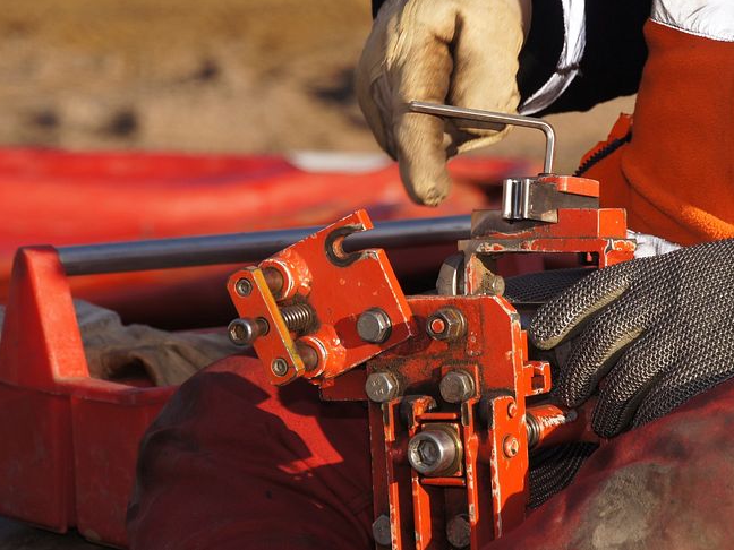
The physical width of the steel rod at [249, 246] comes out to 0.02 m.
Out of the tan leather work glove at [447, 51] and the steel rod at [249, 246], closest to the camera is the tan leather work glove.
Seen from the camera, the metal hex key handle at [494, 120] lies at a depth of 1.36 m.
